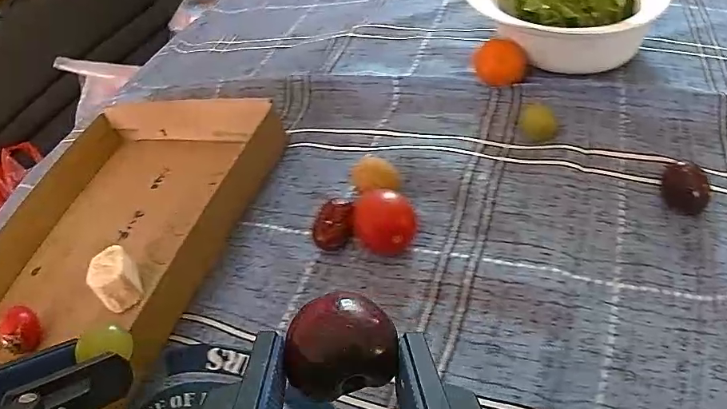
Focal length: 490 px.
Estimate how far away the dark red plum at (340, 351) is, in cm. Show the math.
True span: about 2.5 cm
Endpoints: (324, 295), (352, 391)
Span in the image = sqrt((352 - 324)^2 + (391 - 295)^2) = 100 px
Distance from the camera = focal length * true span / span in the image = 490 * 2.5 / 100 = 12.2 cm
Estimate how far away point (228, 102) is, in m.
0.340
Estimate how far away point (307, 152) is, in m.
0.330
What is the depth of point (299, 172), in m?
0.320
